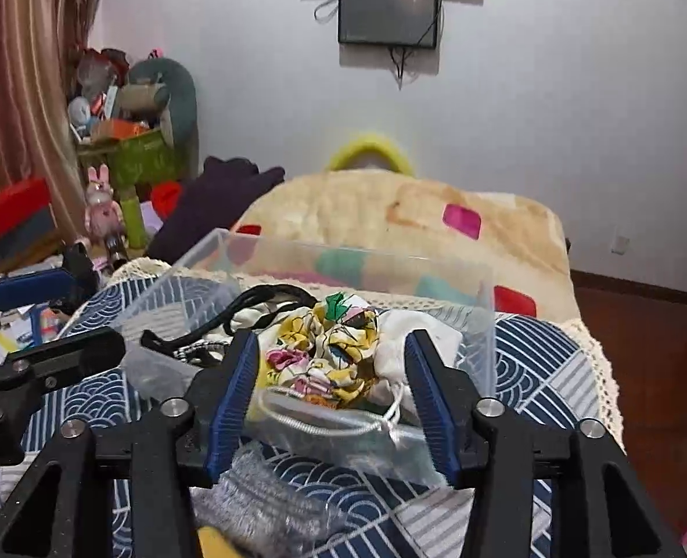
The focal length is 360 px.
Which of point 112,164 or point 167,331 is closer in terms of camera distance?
point 167,331

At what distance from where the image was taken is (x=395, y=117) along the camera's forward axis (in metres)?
1.380

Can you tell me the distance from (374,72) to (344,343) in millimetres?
1402

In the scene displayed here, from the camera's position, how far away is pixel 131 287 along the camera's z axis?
1.248 ft

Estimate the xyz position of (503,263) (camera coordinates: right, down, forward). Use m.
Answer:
(0.303, -0.026, 0.633)

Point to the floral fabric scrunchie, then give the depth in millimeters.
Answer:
[322, 349], 210 millimeters

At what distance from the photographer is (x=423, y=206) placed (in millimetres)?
736

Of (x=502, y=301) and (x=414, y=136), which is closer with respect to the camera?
(x=502, y=301)

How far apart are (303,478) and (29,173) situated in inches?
74.09

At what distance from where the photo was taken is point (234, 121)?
1.563 metres

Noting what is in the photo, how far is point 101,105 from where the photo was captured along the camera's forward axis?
135.3 centimetres

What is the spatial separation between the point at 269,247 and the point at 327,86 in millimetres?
1308

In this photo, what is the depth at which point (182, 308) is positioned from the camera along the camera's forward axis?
28.9 cm

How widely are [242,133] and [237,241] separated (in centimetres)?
147.4

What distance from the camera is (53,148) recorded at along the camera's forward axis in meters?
1.220

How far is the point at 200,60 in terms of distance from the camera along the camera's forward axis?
1.414m

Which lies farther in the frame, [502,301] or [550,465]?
[502,301]

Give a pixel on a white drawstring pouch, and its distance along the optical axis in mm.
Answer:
(394, 351), 195 mm

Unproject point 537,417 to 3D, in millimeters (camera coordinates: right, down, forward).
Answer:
(135, 98, 211)
